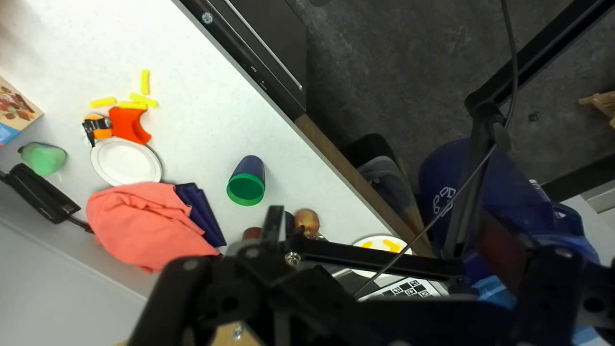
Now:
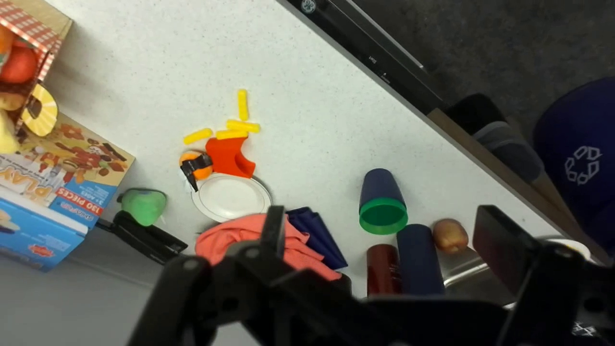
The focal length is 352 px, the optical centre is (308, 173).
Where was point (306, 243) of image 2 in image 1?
[189, 216]
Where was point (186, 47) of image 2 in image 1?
[103, 27]
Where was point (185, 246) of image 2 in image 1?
[78, 208]
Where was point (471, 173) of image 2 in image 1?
[321, 169]
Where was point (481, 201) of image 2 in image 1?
[330, 195]
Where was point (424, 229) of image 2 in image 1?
[288, 214]
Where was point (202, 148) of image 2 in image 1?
[106, 113]
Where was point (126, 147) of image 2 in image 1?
[36, 102]
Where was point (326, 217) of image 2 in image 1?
[209, 194]
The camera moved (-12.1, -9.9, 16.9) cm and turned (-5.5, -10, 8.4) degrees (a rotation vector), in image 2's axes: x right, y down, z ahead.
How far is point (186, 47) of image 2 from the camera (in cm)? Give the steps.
Match in image 1: (103, 27)
Lens distortion: small
With the camera's turn undone = (103, 27) rotated by (5.5, 10, -8.4) degrees = (152, 27)
Disparity in x = 152 − 186 = -34 px
Pixels from centre = 152 − 308 = -156 px
Depth = (focal length × move right − pixels from centre × move ahead) ÷ disparity = (352 × (-12.1) − (-156) × 16.9) ÷ (-34) = (-4259.2 − (-2636.4)) ÷ (-34) = -1622.8 ÷ (-34) = 47.7 cm
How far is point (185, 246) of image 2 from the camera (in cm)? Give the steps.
Match in image 1: (78, 208)
Lens distortion: small
With the camera's turn undone = (78, 208) rotated by (5.5, 10, -8.4) degrees = (163, 198)
Disparity in y = 198 − 246 = -48 px
Pixels from centre = 198 − 173 = 25 px
Depth = (focal length × move down − pixels from centre × move ahead) ÷ disparity = (352 × (-9.9) − 25 × 16.9) ÷ (-48) = (-3484.8 − 422.5) ÷ (-48) = -3907.3 ÷ (-48) = 81.4 cm
